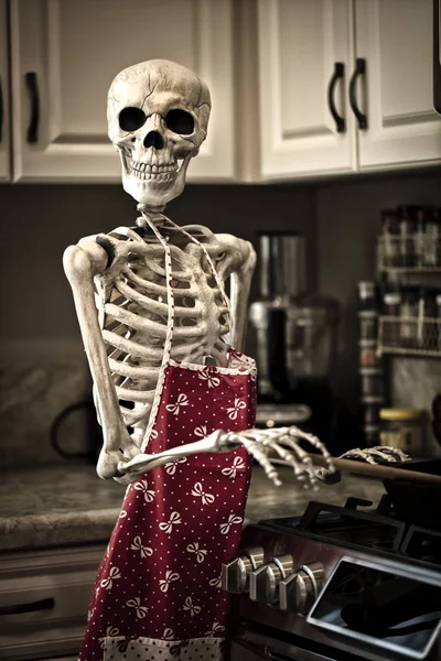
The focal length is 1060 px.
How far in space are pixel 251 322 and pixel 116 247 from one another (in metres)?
1.09

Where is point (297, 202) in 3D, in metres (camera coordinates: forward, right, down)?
(2.82, 0.20, -0.34)

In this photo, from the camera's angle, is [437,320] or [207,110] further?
[437,320]

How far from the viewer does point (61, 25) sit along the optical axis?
2.18 m

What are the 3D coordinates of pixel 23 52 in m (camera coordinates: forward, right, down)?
(2.15, -0.40, -0.56)

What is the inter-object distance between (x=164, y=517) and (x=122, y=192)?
1.28m

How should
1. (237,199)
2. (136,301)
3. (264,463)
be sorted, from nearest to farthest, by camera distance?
1. (264,463)
2. (136,301)
3. (237,199)

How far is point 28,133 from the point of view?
7.06ft

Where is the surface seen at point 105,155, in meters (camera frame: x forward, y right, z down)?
(2.22, -0.24, -0.36)

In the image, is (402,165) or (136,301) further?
(402,165)

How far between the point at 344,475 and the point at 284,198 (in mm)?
819

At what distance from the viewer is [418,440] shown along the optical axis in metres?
2.39

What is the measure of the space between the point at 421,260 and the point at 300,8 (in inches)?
23.9

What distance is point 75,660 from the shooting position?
6.10 feet

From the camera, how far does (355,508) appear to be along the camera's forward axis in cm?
162

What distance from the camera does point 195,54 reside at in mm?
2266

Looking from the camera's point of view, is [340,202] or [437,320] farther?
[340,202]

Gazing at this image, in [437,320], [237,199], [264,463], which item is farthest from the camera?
[237,199]

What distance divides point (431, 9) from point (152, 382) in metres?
0.93

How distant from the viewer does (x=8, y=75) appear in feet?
7.07

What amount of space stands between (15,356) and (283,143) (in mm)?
820

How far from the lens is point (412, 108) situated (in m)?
2.01

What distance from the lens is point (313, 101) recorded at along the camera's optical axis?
87.2 inches
